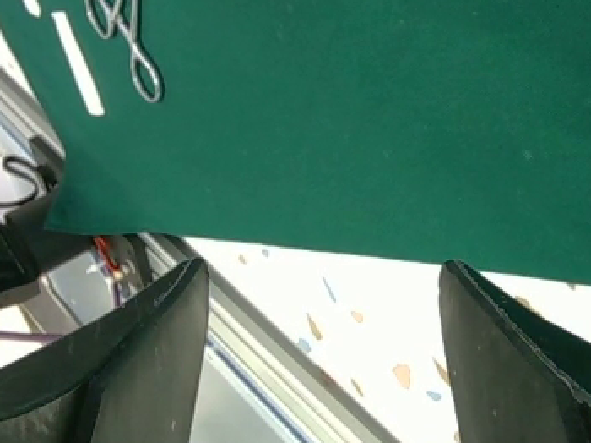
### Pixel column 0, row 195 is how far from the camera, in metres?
0.874 metres

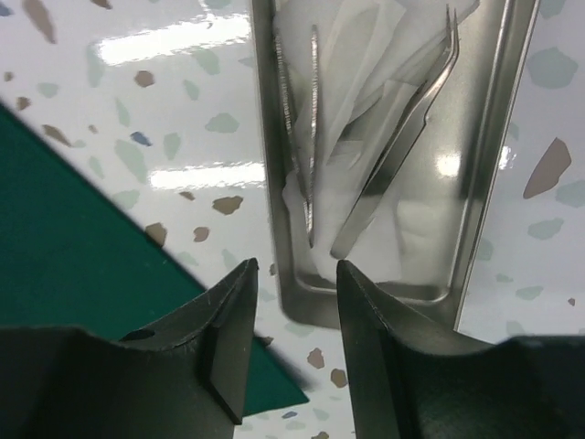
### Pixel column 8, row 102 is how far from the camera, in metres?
0.196 metres

